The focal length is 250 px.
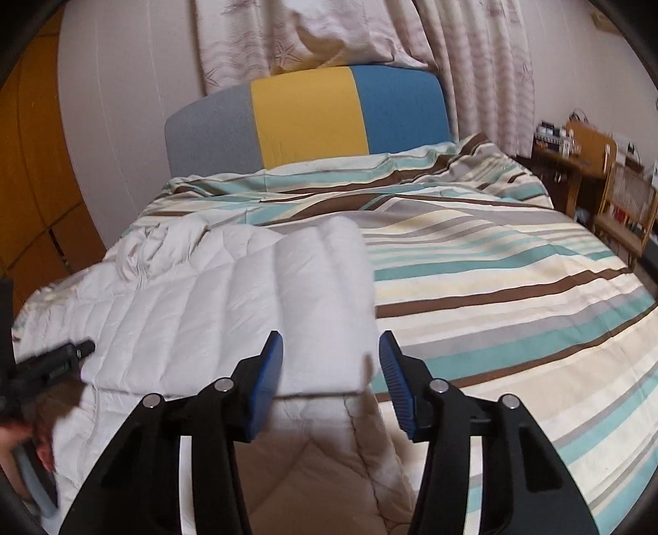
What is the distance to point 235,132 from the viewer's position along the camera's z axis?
2.501 ft

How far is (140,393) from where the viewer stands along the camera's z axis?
0.461 feet

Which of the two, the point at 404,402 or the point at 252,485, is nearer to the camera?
the point at 404,402

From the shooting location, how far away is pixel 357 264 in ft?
0.767

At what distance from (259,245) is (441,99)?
1013 mm

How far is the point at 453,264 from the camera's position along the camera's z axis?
26.6cm

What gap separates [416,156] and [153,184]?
131.1 cm

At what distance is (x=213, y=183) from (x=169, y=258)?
23.21 inches

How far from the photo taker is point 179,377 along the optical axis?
148 mm

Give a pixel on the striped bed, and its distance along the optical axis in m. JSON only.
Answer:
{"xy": [493, 288], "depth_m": 0.229}

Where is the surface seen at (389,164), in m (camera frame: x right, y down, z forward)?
(0.207, -0.382, 0.799)

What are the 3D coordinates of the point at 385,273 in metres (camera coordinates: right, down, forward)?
(0.061, -0.002, 0.269)

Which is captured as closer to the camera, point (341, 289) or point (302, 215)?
point (341, 289)

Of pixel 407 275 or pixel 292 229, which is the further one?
pixel 292 229

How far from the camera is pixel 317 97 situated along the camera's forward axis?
0.743 m

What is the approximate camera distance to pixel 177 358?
16.0cm

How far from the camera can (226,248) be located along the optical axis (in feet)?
0.972

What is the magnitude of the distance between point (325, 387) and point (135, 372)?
0.155 metres
